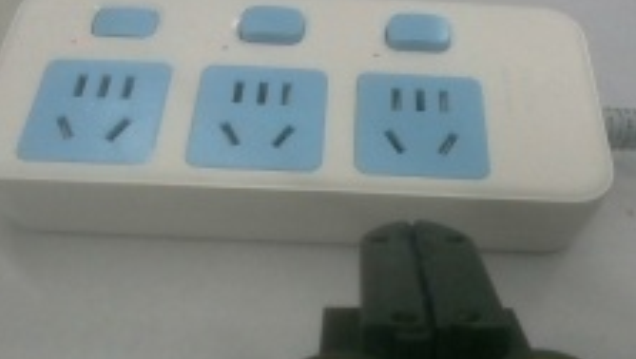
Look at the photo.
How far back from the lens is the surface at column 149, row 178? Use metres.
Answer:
0.155m
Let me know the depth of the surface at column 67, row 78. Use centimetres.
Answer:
17.3cm
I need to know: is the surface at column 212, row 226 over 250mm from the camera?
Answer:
no
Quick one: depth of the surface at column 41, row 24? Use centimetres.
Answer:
18.5cm
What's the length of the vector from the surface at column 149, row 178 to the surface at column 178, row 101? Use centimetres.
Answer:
2.5cm
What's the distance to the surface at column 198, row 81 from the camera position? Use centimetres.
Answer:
17.2cm
